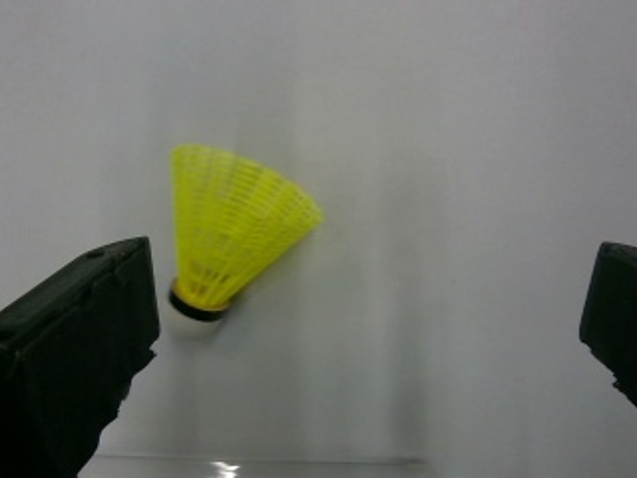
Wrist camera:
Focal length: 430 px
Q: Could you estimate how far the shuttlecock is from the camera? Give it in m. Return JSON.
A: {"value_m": 0.190}
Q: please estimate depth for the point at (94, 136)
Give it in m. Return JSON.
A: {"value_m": 0.219}
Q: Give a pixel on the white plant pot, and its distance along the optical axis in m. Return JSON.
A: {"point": null, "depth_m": null}
